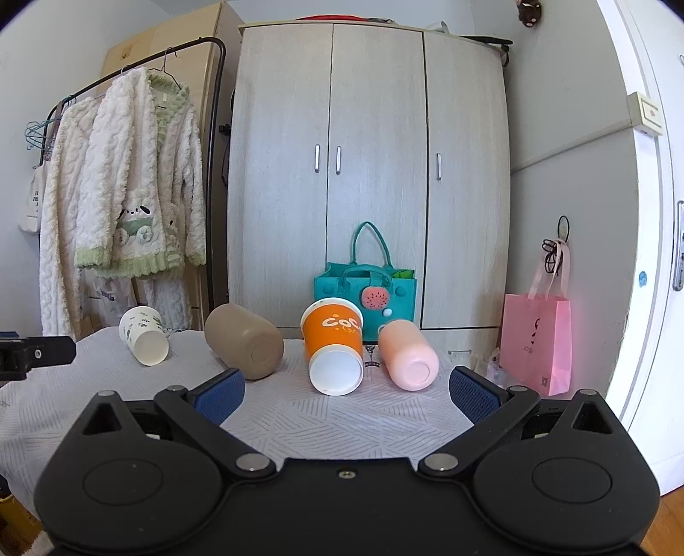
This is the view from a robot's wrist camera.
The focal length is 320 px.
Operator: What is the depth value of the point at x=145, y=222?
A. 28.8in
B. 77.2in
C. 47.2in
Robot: A. 28.8in
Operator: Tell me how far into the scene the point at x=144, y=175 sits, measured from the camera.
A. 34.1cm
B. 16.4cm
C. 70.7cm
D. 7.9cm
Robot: C. 70.7cm
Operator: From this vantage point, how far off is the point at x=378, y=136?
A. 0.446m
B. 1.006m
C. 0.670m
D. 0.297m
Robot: B. 1.006m
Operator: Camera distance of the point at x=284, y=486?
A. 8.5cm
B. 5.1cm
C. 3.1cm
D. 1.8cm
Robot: B. 5.1cm
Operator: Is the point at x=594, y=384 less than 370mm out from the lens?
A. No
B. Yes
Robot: A. No
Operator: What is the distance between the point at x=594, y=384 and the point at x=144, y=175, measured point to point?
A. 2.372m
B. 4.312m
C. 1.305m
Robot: C. 1.305m
